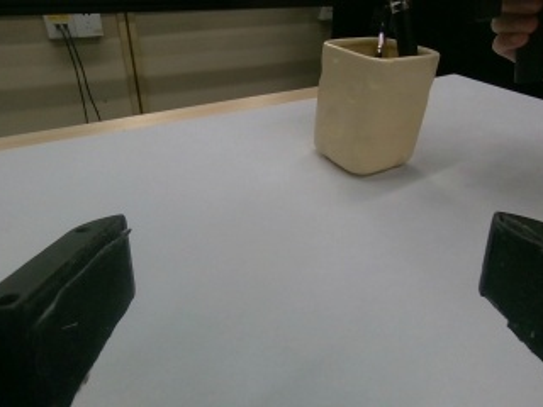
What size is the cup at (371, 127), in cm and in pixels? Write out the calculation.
True size ≈ 10.0 cm
Edges: (366, 173), (380, 58)
Size in pixels = √((380 - 366)² + (173 - 58)²) = 116 px
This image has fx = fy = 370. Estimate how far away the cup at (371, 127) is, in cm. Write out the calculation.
Depth = focal length × true size / size in pixels = 370 × 10.0 / 116 = 31.9 cm
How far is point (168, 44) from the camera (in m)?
1.456
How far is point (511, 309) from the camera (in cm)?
8.4
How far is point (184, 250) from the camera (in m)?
0.256
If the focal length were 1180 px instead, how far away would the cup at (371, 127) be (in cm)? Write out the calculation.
Depth = focal length × true size / size in pixels = 1180 × 10.0 / 116 = 101.7 cm
